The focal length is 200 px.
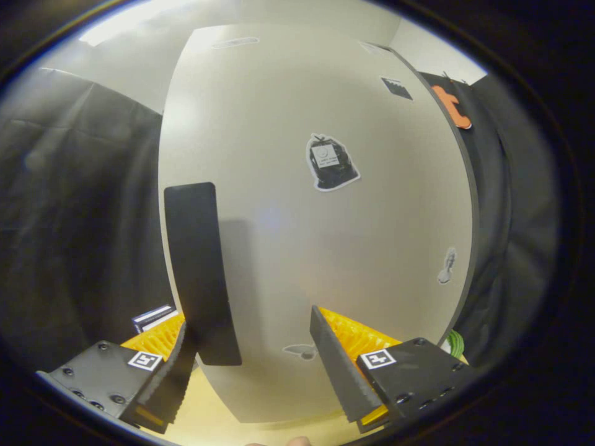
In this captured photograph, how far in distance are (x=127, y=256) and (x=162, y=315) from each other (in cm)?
35.4

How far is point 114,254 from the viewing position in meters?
0.514

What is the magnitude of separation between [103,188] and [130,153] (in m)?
0.249

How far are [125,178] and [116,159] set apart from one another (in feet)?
0.364

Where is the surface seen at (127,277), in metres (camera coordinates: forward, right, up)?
(0.547, -0.636, -0.239)

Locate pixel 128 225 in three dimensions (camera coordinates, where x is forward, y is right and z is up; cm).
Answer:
(60.2, -66.1, -0.5)

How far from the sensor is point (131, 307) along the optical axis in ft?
1.705

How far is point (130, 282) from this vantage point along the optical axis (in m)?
0.553

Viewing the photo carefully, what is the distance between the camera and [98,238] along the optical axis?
45.7 cm

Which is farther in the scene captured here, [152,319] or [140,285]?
[140,285]

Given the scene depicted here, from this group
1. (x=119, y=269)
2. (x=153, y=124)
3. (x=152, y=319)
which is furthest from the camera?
(x=153, y=124)

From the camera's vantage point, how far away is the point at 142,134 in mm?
696

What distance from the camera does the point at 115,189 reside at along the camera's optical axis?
0.550 metres

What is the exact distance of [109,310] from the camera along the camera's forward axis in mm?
428

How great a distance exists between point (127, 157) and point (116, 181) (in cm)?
15.8

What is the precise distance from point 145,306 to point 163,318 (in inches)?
12.08

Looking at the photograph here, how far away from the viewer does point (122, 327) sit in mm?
449

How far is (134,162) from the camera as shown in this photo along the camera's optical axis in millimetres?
655

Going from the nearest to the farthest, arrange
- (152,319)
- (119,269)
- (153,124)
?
(152,319), (119,269), (153,124)

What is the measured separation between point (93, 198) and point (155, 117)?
2.203 feet

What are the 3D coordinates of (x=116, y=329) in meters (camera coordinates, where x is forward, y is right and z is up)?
(0.422, -0.660, -0.463)

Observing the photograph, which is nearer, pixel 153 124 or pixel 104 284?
pixel 104 284
